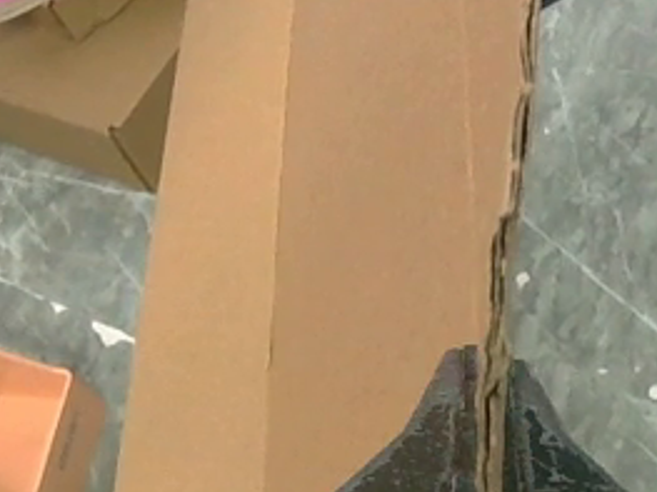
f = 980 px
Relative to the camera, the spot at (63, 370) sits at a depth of 0.51 metres.
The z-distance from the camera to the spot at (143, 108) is 0.56 metres.
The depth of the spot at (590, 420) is 0.47 metres.
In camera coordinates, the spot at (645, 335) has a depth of 0.49 metres.
